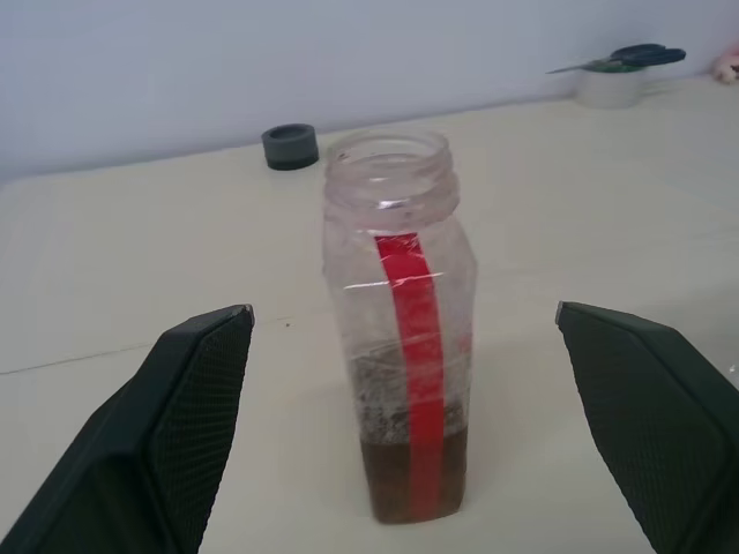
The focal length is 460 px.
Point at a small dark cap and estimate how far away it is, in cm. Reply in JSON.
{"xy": [291, 147], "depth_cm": 52.1}
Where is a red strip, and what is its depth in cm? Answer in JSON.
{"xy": [401, 254], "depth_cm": 14.1}
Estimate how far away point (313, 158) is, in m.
0.539
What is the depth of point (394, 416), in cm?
15.3
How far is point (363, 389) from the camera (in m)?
0.152
